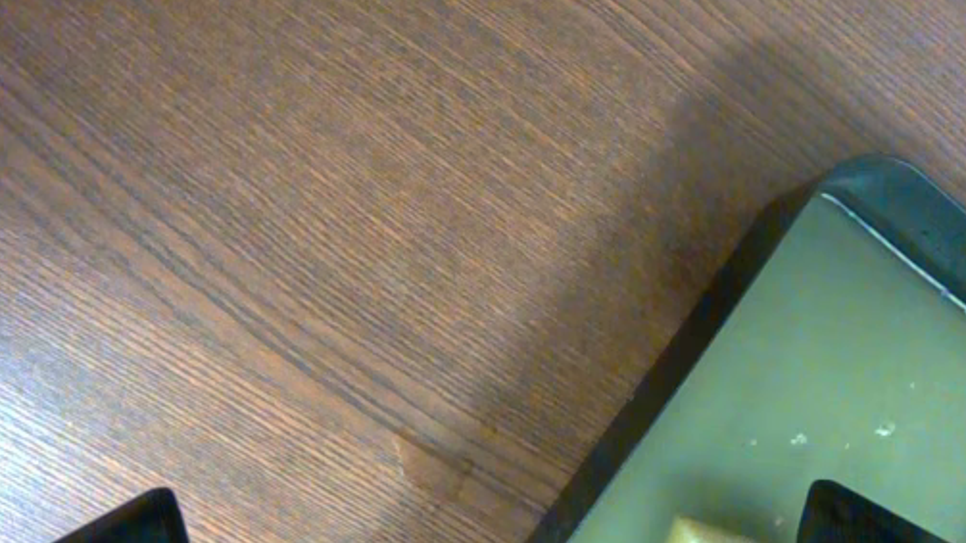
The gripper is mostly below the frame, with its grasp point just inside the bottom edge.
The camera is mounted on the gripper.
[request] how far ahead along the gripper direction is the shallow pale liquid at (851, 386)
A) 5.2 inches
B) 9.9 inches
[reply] A) 5.2 inches
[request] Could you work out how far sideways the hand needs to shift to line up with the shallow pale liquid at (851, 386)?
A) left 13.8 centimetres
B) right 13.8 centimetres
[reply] B) right 13.8 centimetres
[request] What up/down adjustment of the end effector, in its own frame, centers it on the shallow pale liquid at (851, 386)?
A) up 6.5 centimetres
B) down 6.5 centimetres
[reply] B) down 6.5 centimetres
